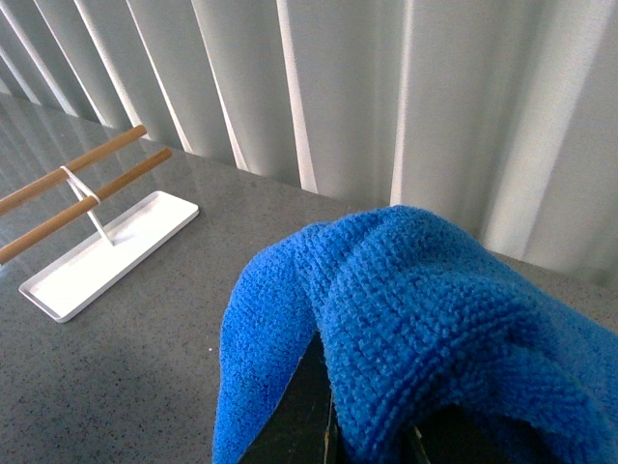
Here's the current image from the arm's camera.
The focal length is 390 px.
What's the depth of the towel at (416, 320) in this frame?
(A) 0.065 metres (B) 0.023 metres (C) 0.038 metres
(A) 0.065 metres
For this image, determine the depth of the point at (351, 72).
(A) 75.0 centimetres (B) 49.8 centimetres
(B) 49.8 centimetres
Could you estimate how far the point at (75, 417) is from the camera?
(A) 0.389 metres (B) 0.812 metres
(A) 0.389 metres
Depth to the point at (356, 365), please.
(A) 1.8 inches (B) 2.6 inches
(B) 2.6 inches
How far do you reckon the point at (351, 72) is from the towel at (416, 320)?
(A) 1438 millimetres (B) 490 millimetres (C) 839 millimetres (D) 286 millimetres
(B) 490 millimetres
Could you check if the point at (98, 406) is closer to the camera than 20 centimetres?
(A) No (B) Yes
(A) No
